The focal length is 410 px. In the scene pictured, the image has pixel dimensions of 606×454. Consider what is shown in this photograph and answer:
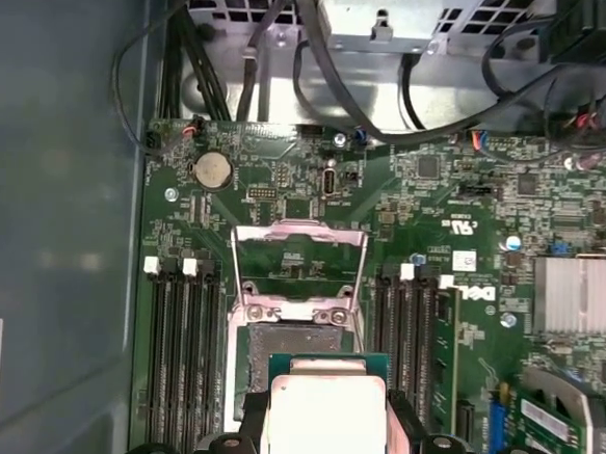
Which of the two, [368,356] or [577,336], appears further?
[577,336]

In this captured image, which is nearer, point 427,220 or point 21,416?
point 21,416

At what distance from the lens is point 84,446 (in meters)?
0.184

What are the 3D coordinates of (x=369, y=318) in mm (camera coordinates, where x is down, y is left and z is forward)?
(51, -37, 230)

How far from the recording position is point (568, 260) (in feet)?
0.738

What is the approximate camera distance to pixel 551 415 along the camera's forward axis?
17.9 centimetres

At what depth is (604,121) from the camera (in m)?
0.239

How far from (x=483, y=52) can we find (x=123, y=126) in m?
0.219

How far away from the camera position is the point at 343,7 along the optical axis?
0.525 ft

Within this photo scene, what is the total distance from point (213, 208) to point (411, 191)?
4.46 inches

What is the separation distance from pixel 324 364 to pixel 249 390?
0.089 m

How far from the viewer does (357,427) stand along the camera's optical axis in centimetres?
14.5

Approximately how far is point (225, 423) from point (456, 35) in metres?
0.265

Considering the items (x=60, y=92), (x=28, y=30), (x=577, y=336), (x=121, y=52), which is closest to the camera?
(x=28, y=30)

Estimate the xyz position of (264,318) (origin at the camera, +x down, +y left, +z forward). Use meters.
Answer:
(0.050, 0.021, 0.226)

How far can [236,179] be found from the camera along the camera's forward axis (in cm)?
23.7

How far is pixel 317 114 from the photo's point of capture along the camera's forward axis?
0.253m

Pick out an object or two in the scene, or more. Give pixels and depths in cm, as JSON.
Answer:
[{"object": "cpu", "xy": [321, 417], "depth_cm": 14.4}, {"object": "socket", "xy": [290, 344], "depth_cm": 22.6}]
